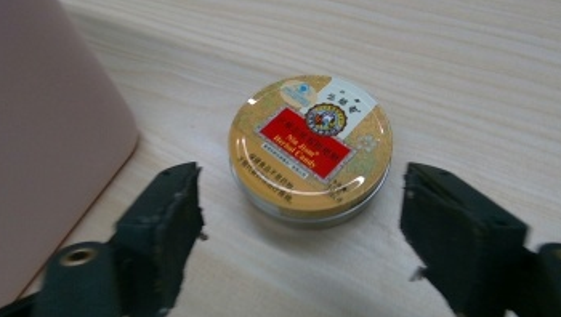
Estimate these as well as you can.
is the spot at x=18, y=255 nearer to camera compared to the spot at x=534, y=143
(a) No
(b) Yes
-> b
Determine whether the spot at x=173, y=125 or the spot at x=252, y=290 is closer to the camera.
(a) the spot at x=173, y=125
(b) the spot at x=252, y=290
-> b
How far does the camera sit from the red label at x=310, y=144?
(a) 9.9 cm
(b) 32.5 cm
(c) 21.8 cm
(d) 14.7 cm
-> d
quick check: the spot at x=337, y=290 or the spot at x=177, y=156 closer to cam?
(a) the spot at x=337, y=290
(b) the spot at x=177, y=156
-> a
